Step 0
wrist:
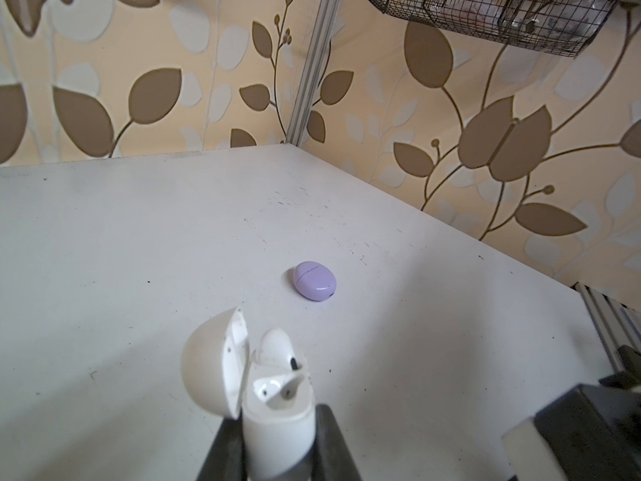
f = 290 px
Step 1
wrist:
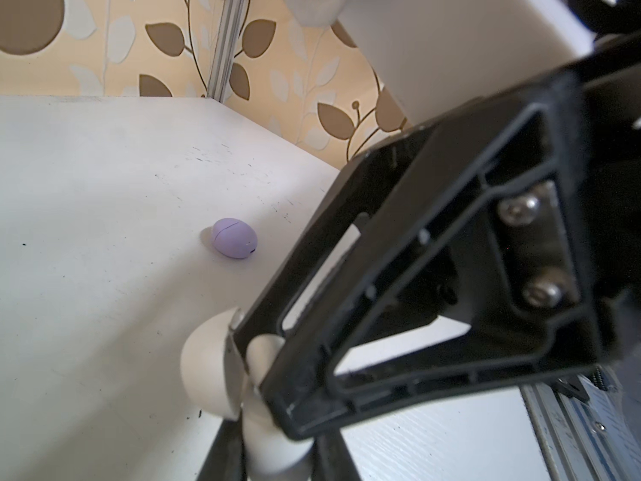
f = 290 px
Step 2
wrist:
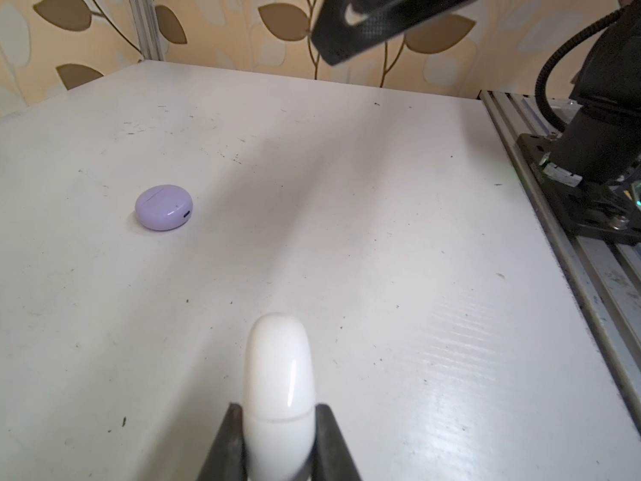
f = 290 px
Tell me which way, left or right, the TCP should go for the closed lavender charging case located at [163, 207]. left
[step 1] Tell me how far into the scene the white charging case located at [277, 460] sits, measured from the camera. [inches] 2.9
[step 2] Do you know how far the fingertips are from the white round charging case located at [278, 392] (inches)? 0.9
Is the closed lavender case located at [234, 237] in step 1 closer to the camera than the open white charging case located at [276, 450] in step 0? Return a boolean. False
